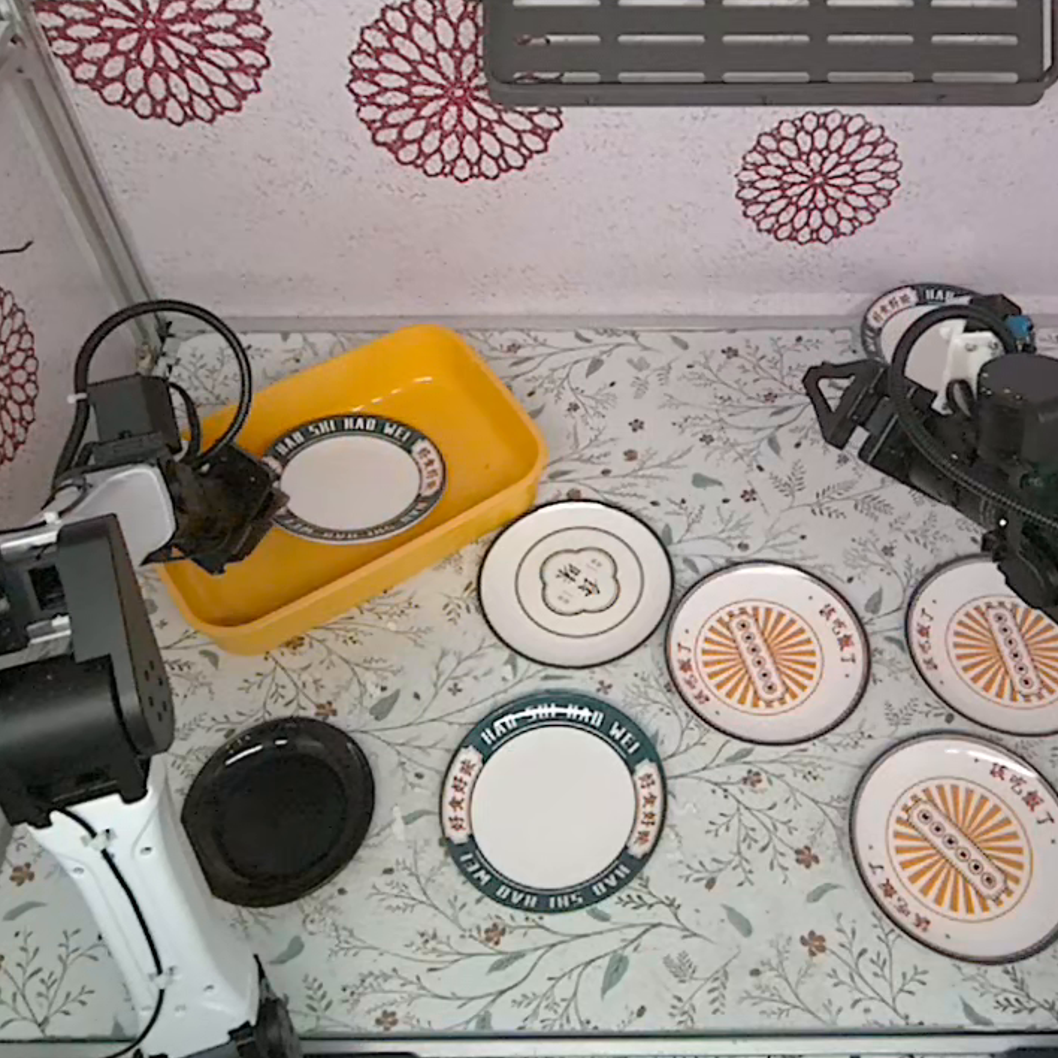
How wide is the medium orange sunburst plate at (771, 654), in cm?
17.3
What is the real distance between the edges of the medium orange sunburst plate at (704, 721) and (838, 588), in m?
0.17
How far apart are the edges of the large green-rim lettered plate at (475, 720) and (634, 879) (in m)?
0.18
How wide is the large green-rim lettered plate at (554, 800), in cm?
17.5
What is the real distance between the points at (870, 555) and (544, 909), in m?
0.44
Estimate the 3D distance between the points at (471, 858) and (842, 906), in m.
0.28
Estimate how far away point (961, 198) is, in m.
1.18
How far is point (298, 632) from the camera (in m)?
0.99
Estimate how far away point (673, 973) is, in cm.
81.4
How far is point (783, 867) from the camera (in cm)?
86.4
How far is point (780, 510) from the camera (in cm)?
108.9
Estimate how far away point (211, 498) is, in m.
0.89
